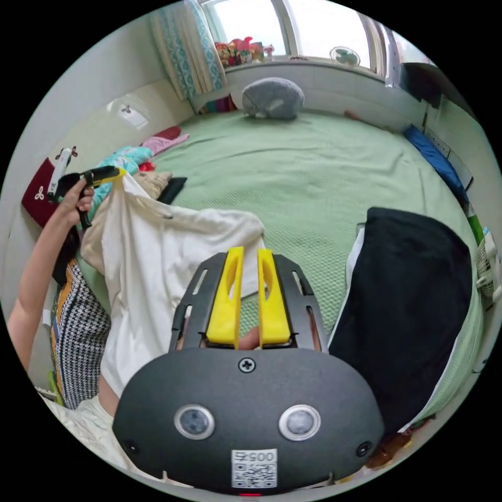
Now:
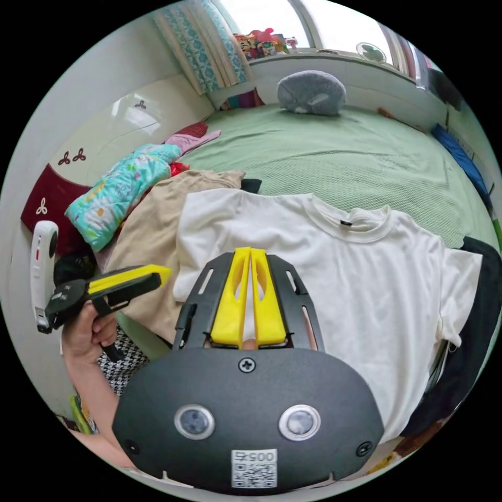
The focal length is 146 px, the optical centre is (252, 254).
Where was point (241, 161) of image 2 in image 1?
[187, 163]
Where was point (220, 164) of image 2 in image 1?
[175, 166]
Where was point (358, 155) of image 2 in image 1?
[280, 151]
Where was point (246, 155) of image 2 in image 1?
[193, 158]
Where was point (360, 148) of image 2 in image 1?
[289, 145]
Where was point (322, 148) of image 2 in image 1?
[250, 149]
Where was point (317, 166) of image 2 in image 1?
[235, 163]
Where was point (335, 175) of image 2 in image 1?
[244, 169]
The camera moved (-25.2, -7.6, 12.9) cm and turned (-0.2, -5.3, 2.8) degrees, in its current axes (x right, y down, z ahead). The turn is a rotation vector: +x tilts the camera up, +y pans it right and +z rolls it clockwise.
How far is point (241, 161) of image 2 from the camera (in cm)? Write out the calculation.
In image 1: (187, 163)
Lens distortion: too large to triangulate
Depth by eye ≈ 52.2 cm
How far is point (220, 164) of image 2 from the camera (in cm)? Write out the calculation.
In image 1: (175, 166)
Lens distortion: too large to triangulate
Depth by eye ≈ 56.9 cm
